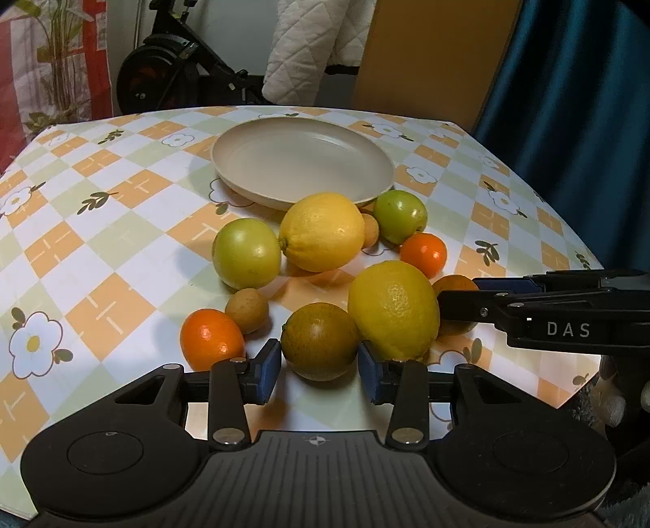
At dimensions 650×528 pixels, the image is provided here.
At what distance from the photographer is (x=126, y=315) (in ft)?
0.590

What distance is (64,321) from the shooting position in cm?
16.3

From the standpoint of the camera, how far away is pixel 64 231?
8.40 inches

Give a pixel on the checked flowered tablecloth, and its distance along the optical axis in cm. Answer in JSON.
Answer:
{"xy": [101, 252], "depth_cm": 20.9}

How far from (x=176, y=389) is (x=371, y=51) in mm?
750

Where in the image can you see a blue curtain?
(569,101)

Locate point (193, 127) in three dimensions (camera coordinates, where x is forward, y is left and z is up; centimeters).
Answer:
(37.5, 17.8, 21.3)

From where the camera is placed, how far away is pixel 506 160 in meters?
0.582

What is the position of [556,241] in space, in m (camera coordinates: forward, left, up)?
(0.341, -0.351, 0.049)

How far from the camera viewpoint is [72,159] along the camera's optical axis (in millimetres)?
291

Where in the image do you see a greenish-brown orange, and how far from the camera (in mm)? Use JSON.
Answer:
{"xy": [319, 341], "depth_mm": 144}

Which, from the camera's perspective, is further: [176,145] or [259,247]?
[176,145]

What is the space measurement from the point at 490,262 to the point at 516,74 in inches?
22.15

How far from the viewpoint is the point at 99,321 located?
171 mm

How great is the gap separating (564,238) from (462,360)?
343mm

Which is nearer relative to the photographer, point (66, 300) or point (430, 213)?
point (66, 300)

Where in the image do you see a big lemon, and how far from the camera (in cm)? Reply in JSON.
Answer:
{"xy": [394, 310], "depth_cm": 16.3}

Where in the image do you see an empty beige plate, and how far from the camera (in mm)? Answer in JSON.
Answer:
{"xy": [300, 162], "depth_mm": 329}

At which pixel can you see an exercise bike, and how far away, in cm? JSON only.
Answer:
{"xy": [170, 77], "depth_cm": 91.7}

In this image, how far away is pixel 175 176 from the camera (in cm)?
28.8

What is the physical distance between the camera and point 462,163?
43.7 centimetres

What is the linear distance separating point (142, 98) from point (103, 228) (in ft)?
3.967

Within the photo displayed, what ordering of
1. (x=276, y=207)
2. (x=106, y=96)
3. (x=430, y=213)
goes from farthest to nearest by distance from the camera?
(x=106, y=96) > (x=430, y=213) > (x=276, y=207)
